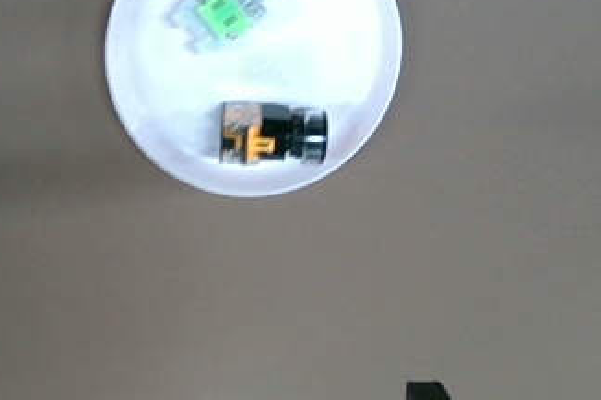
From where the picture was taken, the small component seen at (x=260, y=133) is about 44cm away.
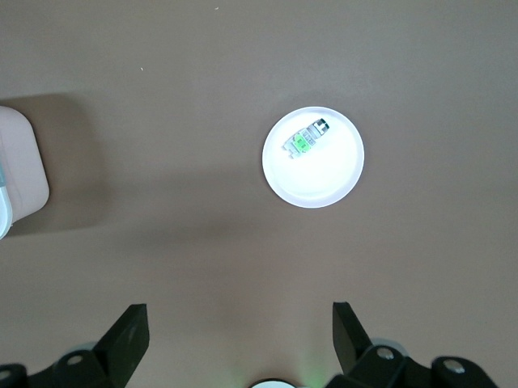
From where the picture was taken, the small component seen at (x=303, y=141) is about 55cm away.
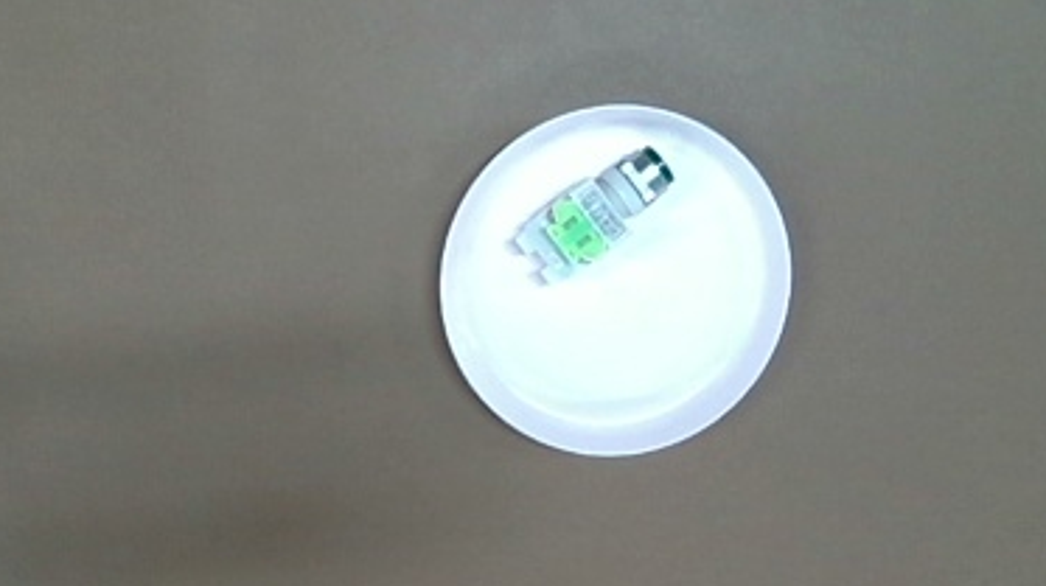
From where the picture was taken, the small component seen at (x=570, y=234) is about 55cm away.
